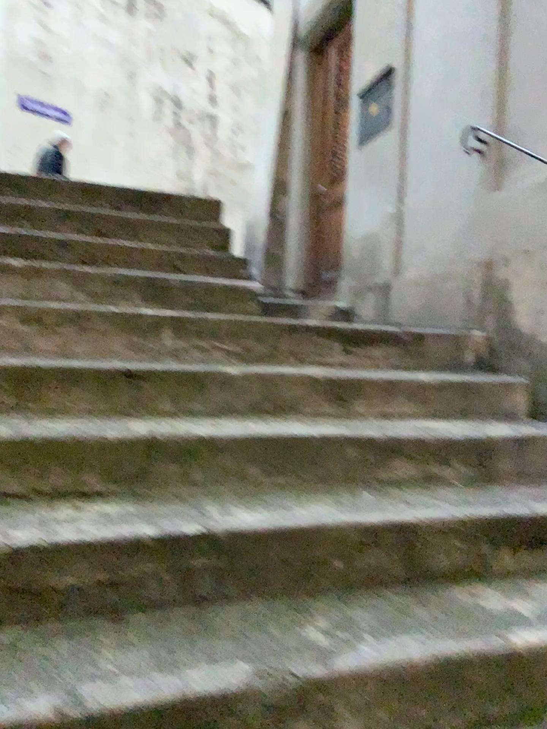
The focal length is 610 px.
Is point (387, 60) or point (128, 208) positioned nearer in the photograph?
point (128, 208)

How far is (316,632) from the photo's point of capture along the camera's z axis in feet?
3.78

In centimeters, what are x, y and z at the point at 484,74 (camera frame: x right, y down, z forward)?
(100, -134, 287)

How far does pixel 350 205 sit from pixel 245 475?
7.76ft

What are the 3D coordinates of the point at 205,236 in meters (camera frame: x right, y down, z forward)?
(-0.34, -0.61, 3.05)

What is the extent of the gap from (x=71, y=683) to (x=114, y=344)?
43.4 inches

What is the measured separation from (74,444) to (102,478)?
0.38 feet

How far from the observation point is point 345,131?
12.8 ft

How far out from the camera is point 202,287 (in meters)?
2.46

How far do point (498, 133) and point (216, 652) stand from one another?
231 cm

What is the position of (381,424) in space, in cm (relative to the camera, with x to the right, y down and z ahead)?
(35, 21, 192)

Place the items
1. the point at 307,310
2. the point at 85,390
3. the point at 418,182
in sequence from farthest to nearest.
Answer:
1. the point at 418,182
2. the point at 307,310
3. the point at 85,390

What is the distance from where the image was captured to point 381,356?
230 cm

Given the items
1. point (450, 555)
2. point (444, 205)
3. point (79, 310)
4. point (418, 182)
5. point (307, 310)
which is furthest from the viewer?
point (418, 182)

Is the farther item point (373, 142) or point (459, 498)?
point (373, 142)

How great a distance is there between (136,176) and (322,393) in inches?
85.7

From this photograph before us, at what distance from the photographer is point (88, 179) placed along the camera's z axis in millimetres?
3318

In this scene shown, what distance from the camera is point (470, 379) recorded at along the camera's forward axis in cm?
224

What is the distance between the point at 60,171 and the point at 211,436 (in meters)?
2.21

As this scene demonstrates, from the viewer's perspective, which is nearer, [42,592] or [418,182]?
[42,592]

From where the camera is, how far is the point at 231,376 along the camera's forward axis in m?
1.92

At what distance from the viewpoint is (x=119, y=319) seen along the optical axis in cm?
210

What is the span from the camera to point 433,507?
1.65 m
